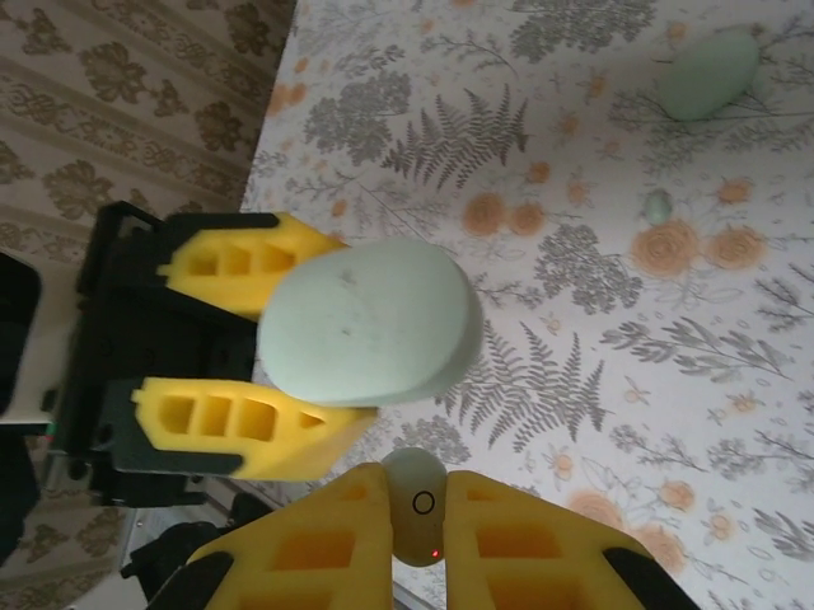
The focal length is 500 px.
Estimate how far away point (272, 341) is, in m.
0.129
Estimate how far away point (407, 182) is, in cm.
48.6
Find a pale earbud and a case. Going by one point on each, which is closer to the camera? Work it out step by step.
Pale earbud: at (416, 519), depth: about 8.7 cm
Case: at (369, 325), depth: about 12.0 cm
Comparison: 8.7 < 12.0
Closer: pale earbud
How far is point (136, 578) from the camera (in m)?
0.366
